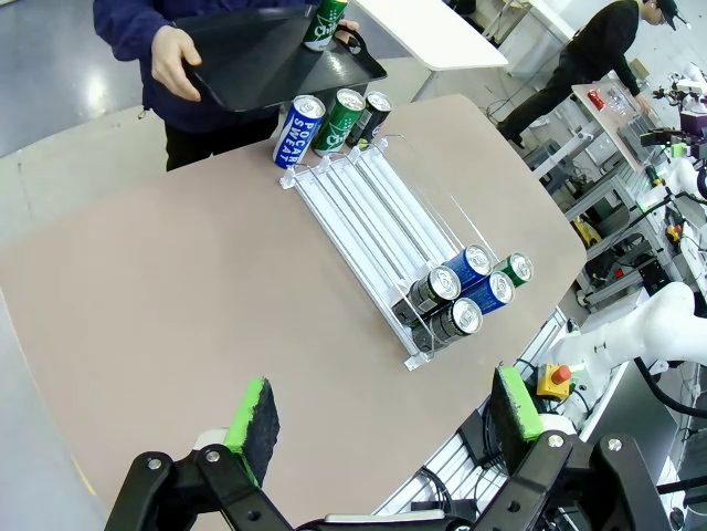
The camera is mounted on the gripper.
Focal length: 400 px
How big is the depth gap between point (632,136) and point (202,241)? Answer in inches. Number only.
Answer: 43.6
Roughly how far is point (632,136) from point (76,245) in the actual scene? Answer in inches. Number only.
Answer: 91.2
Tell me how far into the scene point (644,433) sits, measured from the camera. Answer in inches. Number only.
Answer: 35.5
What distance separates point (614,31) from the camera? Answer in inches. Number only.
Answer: 57.0
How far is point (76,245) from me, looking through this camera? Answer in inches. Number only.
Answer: 18.7
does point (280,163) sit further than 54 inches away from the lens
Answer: no
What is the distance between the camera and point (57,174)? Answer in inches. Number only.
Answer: 52.6
